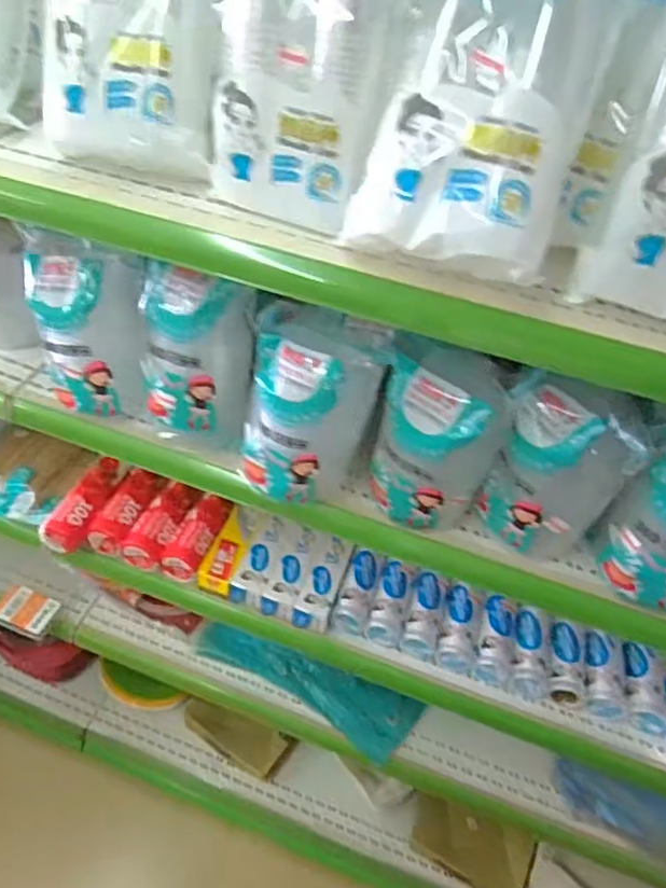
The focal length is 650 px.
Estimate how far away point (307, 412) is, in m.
0.597
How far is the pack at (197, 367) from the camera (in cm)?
69.4
